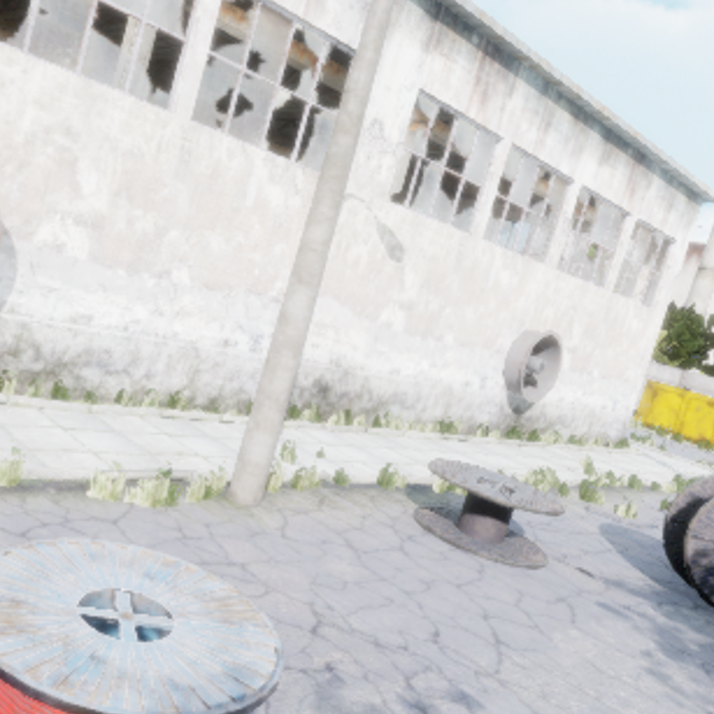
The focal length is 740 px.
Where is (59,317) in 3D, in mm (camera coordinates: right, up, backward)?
(-5167, 692, -12194)

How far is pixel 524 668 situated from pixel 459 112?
13995mm

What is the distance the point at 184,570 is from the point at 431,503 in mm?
8348

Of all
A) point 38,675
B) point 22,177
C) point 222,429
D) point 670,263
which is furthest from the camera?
point 670,263

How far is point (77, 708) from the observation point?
3606 millimetres

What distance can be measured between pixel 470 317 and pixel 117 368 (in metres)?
10.9

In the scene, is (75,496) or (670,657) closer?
(75,496)

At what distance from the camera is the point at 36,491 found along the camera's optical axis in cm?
826

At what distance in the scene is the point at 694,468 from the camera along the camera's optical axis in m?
31.3

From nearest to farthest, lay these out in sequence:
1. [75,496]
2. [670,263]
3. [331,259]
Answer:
[75,496], [331,259], [670,263]

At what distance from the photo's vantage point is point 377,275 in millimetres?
17913

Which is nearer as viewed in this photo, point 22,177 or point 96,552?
point 96,552

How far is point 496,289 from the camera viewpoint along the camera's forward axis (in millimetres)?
21701

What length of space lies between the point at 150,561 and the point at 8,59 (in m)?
8.69

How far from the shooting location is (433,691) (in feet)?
22.6

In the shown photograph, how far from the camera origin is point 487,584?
10174 millimetres

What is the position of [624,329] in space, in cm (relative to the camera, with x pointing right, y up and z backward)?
(921, 105, -2825)

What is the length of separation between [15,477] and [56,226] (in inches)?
202

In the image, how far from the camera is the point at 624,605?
11166mm

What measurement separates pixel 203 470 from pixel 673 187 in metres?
22.7

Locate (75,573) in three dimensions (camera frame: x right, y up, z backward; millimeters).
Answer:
(-1945, -1482, -4909)

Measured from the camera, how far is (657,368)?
51.4 metres

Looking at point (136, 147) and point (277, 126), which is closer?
point (136, 147)
